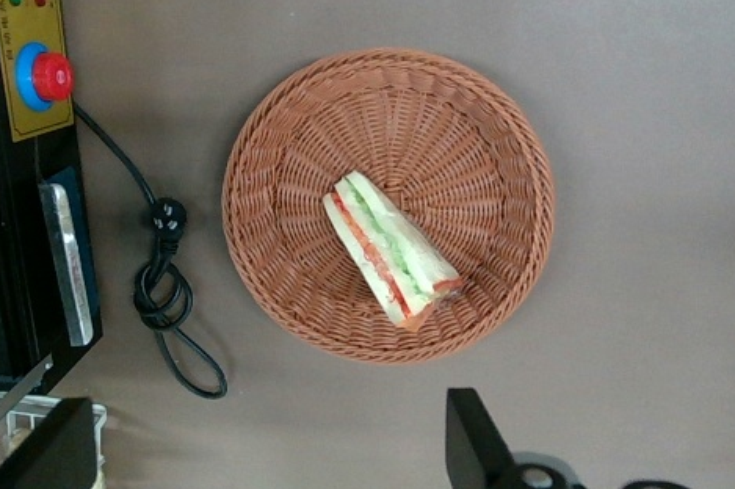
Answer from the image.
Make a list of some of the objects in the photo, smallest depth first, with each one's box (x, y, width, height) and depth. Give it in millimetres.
1. sandwich: [323, 171, 139, 160], 490 mm
2. round brown wicker basket: [223, 49, 330, 315], 556 mm

